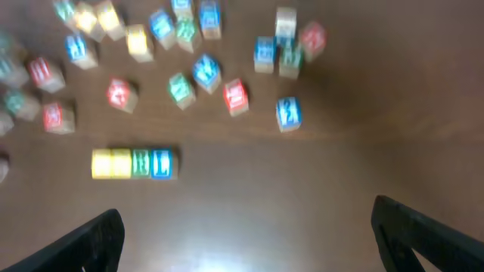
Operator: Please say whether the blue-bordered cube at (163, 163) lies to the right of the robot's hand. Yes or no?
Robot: No.
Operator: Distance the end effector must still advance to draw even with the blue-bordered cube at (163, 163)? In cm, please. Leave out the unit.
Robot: 23.0
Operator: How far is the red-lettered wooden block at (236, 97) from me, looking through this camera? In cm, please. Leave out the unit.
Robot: 36.0
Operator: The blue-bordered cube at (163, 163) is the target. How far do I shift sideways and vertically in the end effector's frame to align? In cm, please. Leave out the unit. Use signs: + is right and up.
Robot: -11.0, -11.2
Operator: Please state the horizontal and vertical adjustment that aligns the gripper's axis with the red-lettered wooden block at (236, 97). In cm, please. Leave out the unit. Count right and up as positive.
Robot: -0.6, -2.9
